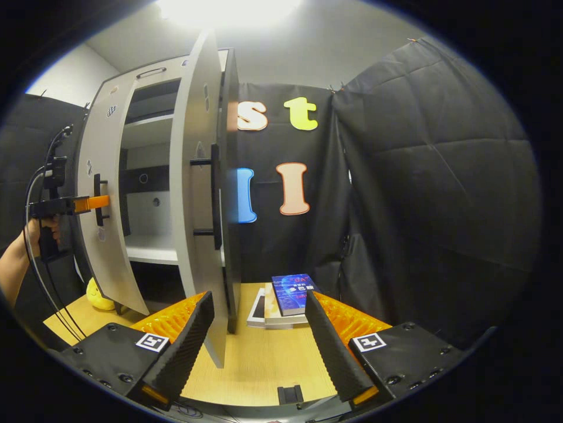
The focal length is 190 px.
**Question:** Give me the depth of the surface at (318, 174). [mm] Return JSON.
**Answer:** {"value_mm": 313}

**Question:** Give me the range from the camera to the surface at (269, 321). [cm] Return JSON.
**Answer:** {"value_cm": 18.1}

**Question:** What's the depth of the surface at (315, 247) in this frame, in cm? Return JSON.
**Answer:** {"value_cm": 31.8}

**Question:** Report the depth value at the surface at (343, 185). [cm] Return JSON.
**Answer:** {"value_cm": 31.1}

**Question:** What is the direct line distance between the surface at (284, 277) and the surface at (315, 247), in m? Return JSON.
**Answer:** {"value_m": 0.099}

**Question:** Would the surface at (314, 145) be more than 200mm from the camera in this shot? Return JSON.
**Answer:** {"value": true}

